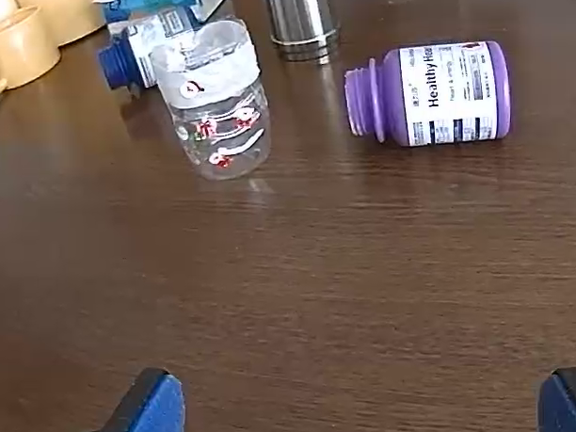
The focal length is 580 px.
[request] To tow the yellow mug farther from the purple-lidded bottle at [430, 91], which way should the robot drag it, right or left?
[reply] Left.
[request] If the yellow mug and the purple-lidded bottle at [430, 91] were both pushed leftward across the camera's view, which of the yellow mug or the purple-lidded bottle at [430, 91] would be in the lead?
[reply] The yellow mug.
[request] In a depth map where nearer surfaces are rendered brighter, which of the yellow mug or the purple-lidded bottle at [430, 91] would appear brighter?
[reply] The purple-lidded bottle.
